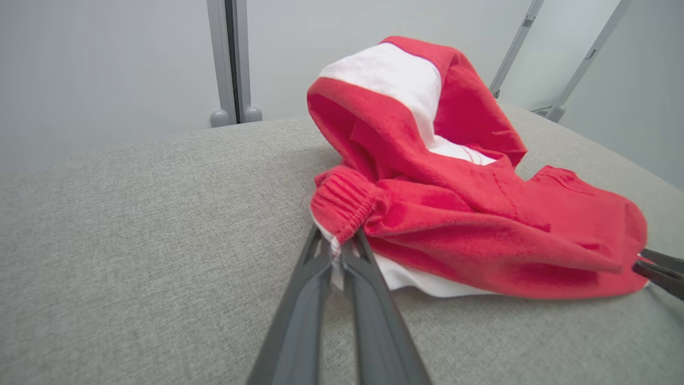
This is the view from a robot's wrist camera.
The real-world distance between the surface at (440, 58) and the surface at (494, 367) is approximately 17.8 centimeters.
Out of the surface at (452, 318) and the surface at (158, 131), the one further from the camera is the surface at (158, 131).
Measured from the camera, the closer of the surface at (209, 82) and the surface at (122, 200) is the surface at (122, 200).
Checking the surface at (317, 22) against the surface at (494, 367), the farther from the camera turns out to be the surface at (317, 22).
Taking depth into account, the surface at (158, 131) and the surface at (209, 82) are 14.1 centimeters apart.
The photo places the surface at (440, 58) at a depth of 16.2 centimeters.
